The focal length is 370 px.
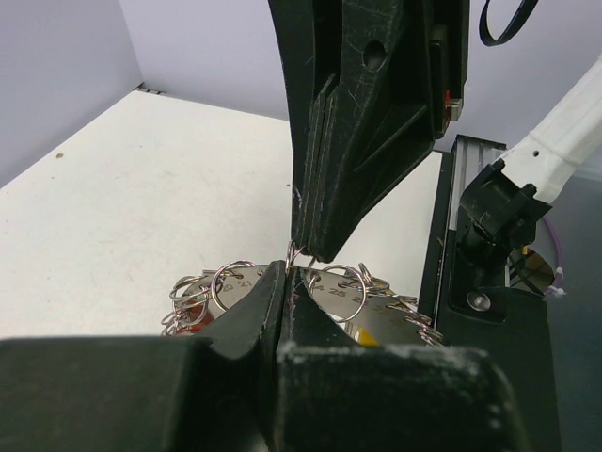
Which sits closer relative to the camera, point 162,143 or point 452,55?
point 452,55

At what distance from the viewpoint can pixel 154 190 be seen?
2.046 feet

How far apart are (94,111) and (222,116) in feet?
0.90

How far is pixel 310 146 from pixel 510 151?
36.9 cm

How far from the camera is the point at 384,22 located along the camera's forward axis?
0.12 meters

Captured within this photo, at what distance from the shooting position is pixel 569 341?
45.1 centimetres

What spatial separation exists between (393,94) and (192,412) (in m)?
0.14

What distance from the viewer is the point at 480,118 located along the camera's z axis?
68.9cm

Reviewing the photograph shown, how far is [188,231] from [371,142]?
464 millimetres

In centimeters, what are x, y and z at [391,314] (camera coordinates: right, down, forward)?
(3.9, 3.6, 15.7)

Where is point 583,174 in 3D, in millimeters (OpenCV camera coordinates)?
(516, -101, 662)

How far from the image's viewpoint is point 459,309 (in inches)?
18.73

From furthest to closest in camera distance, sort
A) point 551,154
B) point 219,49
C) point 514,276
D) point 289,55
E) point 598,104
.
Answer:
point 219,49, point 514,276, point 551,154, point 598,104, point 289,55

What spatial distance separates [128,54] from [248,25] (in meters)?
0.32

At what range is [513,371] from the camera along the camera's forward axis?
0.42 meters

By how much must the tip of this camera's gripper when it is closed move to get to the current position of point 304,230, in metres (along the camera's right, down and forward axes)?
(0.007, -0.017, 0.005)

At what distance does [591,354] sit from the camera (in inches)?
17.32

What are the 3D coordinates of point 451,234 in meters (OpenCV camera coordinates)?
(0.235, 0.007, 0.566)

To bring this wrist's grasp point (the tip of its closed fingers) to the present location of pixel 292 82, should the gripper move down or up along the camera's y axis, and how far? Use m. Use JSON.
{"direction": "up", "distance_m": 0.076}

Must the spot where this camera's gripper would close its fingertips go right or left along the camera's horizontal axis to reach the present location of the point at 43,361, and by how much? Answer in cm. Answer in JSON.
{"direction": "left", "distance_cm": 1.8}

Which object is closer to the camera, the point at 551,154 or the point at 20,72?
the point at 551,154

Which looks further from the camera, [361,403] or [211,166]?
[211,166]

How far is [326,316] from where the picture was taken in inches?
3.66

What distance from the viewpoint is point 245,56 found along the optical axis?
76.7 cm

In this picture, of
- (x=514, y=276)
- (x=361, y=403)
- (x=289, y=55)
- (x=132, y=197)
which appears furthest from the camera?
(x=132, y=197)

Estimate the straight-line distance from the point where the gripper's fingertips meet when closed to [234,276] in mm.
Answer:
29

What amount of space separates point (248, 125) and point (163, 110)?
0.649 ft
